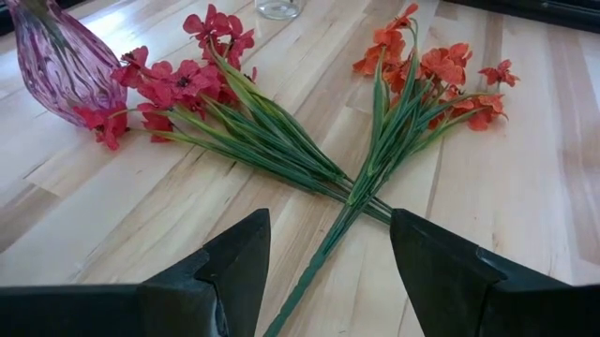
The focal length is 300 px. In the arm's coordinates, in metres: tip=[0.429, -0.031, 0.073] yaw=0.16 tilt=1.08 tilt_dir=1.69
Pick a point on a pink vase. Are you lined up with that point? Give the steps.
Pink vase: pixel (67, 61)
Spot straight below the gripper: (309, 300)
Error right in the image ≈ -0.165 m
Error up in the image ≈ 0.127 m
Image right, in the arm's axes = (cos(yaw), sin(yaw)) = (cos(0.16), sin(0.16)) = (0.987, 0.159)
Image up, in the arm's axes = (-sin(yaw), cos(yaw)) = (-0.159, 0.987)
Move = error right × image right + error up × image up = -0.165 × (0.987, 0.159) + 0.127 × (-0.159, 0.987) = (-0.183, 0.099) m
Goal = tip + move = (0.429, -0.031) + (-0.183, 0.099) = (0.246, 0.068) m
Length of the move = √((-0.183)² + 0.099²) = 0.208 m
Lined up (within 0.02 m)? 0.208 ≥ 0.02, so no
